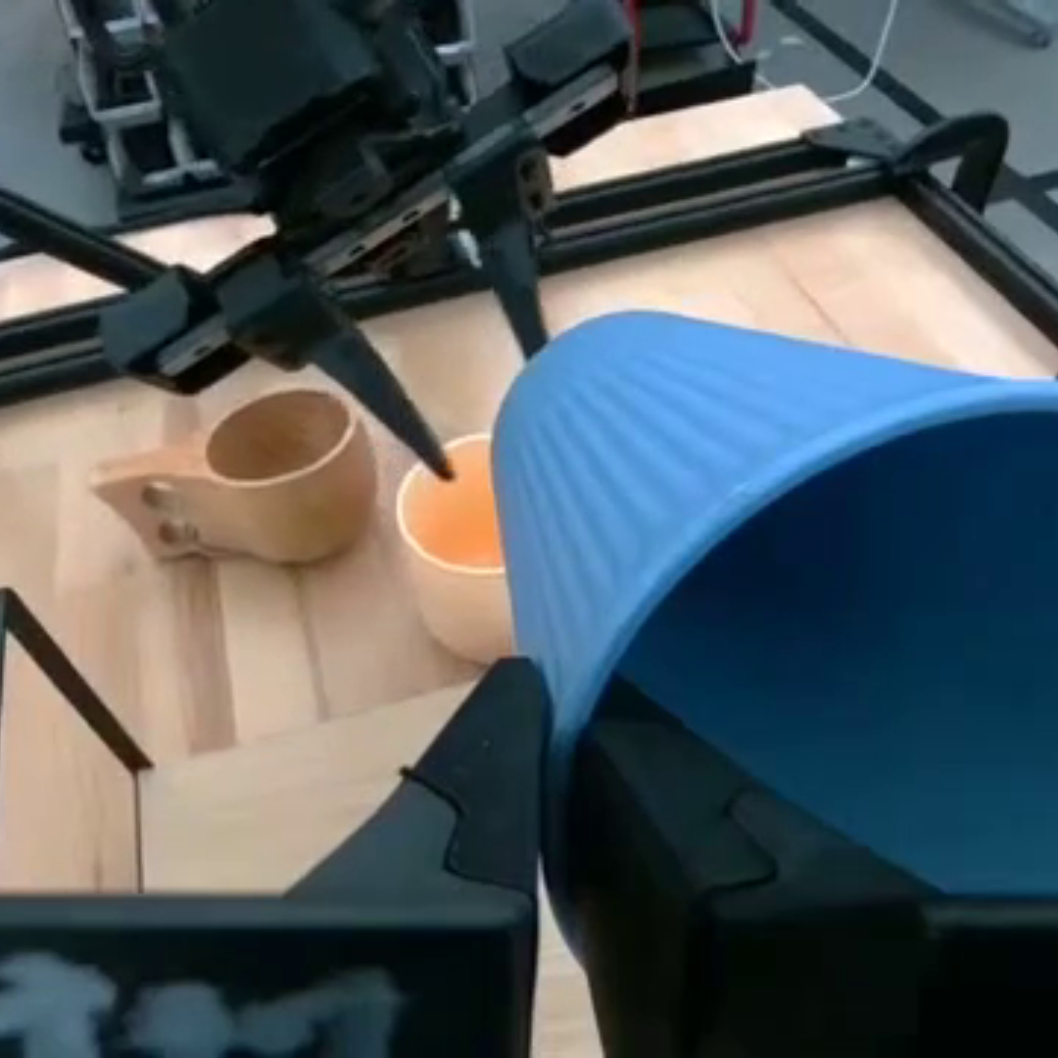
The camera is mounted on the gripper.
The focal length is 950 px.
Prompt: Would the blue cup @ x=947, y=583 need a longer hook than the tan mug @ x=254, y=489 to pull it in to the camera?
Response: no

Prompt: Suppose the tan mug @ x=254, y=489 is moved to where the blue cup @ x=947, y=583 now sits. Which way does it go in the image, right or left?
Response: right

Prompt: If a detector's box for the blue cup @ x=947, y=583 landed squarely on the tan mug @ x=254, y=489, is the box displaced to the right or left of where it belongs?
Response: left

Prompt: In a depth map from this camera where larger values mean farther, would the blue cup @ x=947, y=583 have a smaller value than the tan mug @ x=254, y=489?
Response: yes

